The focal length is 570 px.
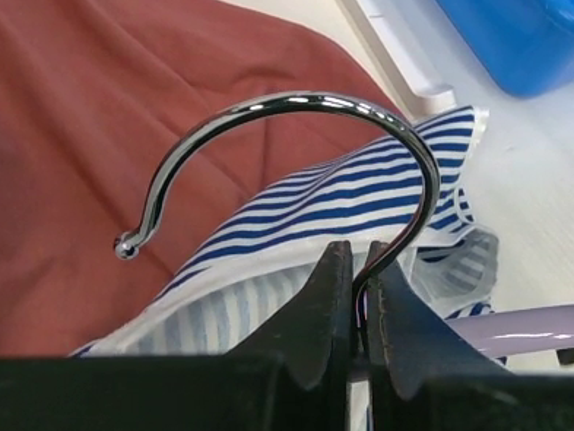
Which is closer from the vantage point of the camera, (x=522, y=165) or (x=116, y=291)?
(x=116, y=291)

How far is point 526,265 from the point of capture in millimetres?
389

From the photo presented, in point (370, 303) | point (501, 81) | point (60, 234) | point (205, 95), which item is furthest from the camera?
point (501, 81)

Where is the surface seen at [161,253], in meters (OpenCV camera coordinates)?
(-0.067, 0.020, 0.323)

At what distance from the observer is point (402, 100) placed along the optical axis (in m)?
0.430

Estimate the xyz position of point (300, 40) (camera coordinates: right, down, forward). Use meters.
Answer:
(0.010, -0.131, 0.423)

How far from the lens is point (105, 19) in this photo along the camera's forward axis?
1.147 feet

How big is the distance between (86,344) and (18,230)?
2.53 inches

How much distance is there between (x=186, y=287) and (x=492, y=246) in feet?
0.698

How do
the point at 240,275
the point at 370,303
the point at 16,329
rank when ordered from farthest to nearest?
the point at 16,329 → the point at 240,275 → the point at 370,303

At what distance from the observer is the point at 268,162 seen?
0.392 m

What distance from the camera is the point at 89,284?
30.8cm

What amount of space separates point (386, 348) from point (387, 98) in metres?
0.366

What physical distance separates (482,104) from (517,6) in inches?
3.63

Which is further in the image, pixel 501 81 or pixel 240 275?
pixel 501 81

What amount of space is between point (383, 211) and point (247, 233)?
6.9cm

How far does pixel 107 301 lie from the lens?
1.016ft

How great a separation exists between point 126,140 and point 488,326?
0.253 metres

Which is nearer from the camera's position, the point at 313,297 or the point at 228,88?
the point at 313,297

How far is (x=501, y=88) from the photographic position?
44.5cm

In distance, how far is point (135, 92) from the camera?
14.26 inches

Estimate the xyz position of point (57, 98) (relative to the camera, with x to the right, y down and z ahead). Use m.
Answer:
(-0.119, -0.062, 0.312)

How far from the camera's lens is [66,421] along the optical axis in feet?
0.113
